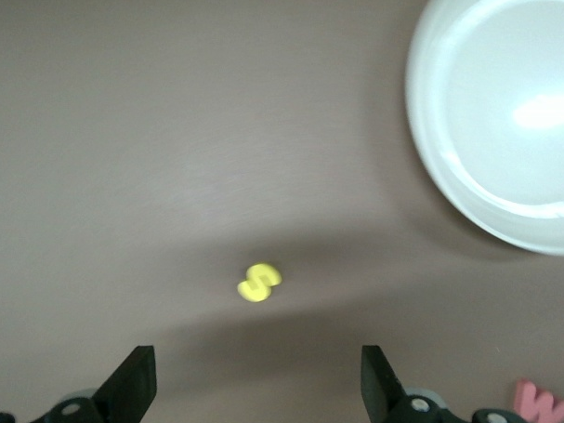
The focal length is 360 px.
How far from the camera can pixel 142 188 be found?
0.24 meters

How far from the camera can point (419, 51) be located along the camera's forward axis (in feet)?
0.73

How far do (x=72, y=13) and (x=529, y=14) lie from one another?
29.7cm

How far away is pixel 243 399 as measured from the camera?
23.8 cm

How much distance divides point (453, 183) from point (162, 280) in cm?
19.9

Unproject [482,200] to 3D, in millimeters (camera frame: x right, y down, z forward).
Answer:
(131, -7, 234)

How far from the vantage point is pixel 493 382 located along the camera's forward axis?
245mm

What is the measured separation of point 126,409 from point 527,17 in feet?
1.02

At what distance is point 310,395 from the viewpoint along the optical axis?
24.0 cm

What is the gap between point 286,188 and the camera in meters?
0.24

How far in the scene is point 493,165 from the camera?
0.24 metres

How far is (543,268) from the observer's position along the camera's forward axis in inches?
9.73

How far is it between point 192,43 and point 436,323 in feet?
0.82

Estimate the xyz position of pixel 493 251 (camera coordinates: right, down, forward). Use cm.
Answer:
(14.6, 2.8, 24.6)

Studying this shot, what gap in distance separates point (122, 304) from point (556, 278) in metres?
0.30

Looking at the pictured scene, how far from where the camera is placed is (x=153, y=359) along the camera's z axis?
15.0 cm

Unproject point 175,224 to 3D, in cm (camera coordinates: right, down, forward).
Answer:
(-7.0, 0.9, 23.7)

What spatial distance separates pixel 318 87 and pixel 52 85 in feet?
0.57
